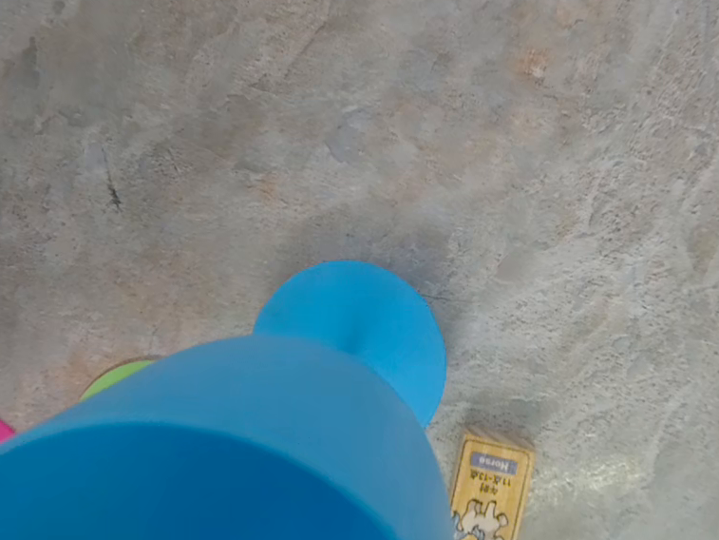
> Please compare pixel 35,181 and pixel 709,530 and say which is nearer to the camera.
[A] pixel 35,181
[B] pixel 709,530
B
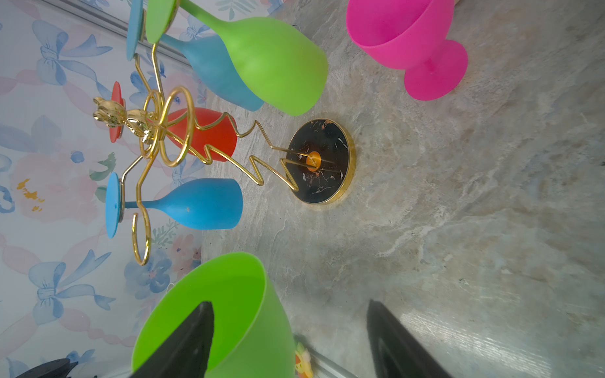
> Please compare pixel 68,177 and pixel 127,295 and say which is nearer to the camera.
[A] pixel 127,295
[B] pixel 68,177
B
